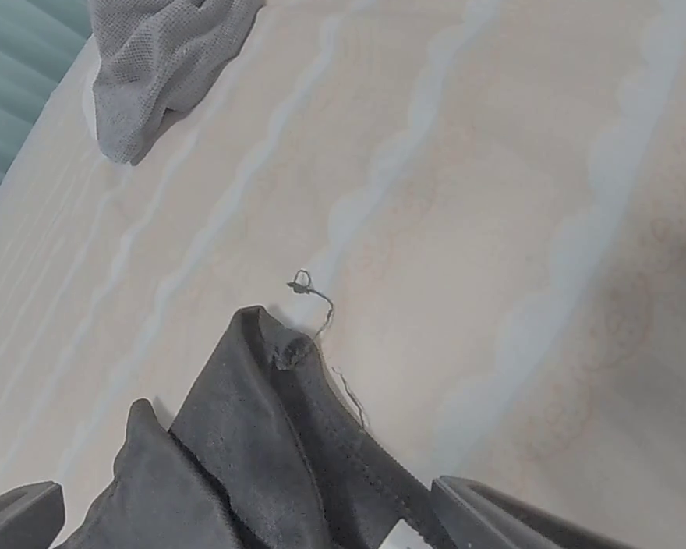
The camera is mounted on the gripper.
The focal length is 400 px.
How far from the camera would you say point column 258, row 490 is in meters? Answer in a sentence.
I'd say 0.116 m.
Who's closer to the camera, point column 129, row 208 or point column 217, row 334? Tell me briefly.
Point column 217, row 334.
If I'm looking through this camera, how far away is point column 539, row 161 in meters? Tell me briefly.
Estimated at 0.125 m.
